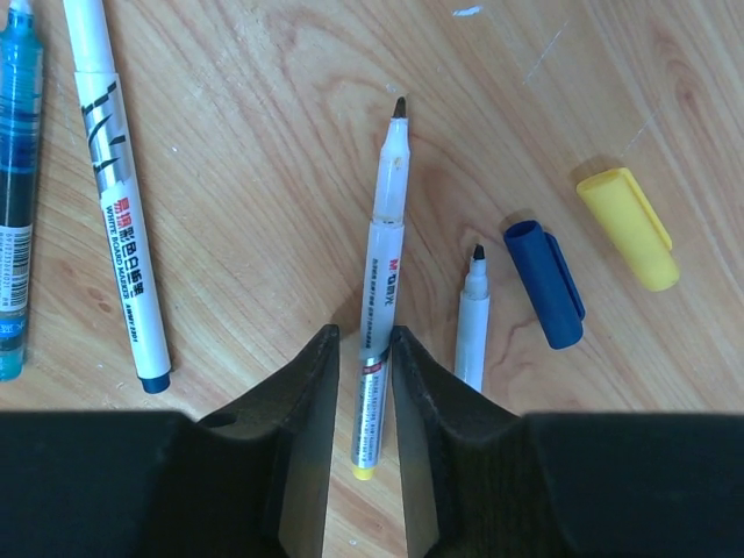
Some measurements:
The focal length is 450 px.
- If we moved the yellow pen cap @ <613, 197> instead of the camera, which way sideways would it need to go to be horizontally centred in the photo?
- Left.
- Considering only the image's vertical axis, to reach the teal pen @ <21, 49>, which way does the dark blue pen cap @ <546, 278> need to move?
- Up.
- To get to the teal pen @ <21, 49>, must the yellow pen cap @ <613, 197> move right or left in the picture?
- Left.
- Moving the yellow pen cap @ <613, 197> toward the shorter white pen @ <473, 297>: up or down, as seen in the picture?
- Down.
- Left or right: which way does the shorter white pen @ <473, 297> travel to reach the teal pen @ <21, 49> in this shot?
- Left.
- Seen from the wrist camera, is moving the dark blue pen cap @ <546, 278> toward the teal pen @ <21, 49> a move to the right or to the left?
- Left.
